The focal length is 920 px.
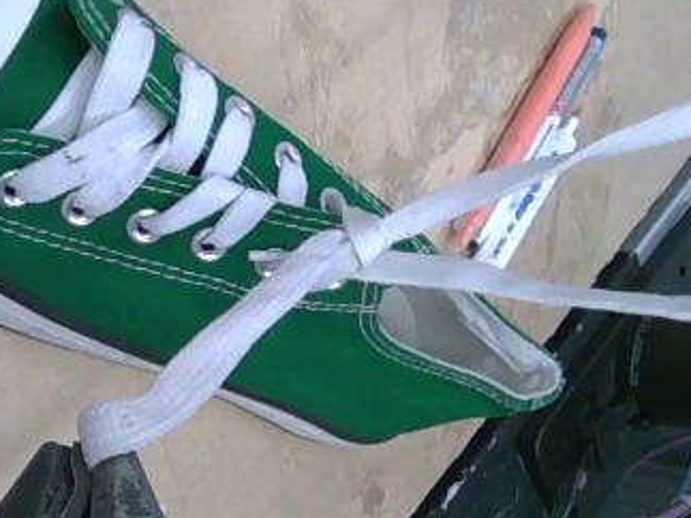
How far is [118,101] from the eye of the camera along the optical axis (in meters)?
0.207

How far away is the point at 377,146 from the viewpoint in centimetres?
35.9

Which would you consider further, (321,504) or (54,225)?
(321,504)

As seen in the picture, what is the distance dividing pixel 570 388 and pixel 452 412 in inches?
6.37

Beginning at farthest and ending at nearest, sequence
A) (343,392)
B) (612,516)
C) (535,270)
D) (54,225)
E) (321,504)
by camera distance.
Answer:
(612,516)
(535,270)
(321,504)
(343,392)
(54,225)

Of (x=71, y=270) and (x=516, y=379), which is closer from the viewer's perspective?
(x=71, y=270)

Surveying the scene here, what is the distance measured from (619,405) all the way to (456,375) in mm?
213

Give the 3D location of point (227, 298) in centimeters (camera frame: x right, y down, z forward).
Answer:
(-3.1, 1.0, 23.9)

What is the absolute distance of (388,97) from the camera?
1.186 ft

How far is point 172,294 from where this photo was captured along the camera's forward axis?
23.3 centimetres

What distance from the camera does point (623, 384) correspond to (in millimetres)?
476

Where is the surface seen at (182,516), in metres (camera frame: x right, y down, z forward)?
(-0.053, 0.085, 0.296)

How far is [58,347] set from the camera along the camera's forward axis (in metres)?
0.257

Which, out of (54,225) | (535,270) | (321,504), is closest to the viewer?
(54,225)

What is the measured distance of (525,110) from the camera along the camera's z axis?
422 mm

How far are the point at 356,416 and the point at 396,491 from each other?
95 mm

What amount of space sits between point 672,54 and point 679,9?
0.93 inches

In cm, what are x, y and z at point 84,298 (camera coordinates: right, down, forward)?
(-6.6, 1.0, 22.5)

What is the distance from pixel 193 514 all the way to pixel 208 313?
0.305 ft

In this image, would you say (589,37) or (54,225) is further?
(589,37)

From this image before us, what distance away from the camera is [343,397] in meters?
0.287

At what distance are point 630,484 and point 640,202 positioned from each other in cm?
14.3

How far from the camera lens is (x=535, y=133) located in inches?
16.50
